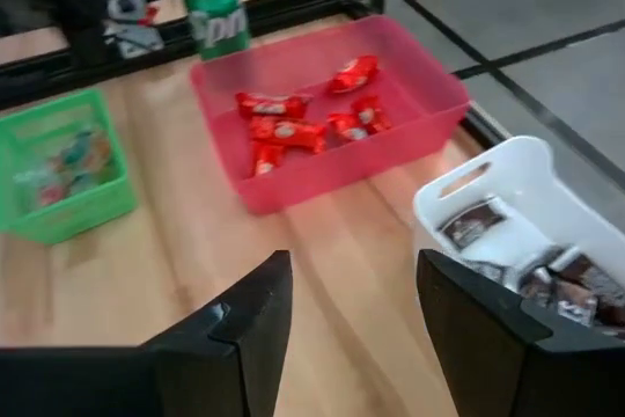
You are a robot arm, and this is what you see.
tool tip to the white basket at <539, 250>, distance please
29.2 cm
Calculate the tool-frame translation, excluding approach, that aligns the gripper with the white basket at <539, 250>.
right by 18.0 cm, down by 10.1 cm
